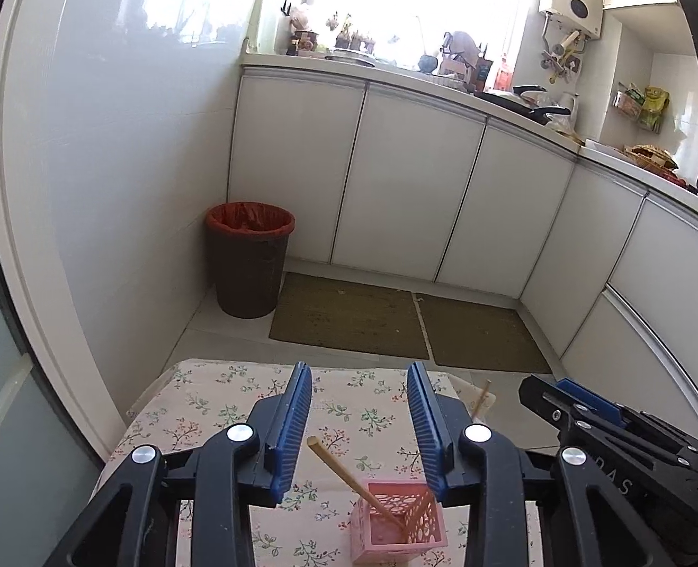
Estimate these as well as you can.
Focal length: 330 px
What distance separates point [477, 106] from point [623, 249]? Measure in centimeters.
63.2 cm.
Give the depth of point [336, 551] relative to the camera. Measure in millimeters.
274 mm.
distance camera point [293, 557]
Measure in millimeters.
257 mm.
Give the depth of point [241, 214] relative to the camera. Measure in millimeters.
995 mm.
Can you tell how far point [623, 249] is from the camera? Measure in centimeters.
70.5 cm.
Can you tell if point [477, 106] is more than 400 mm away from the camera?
Yes.
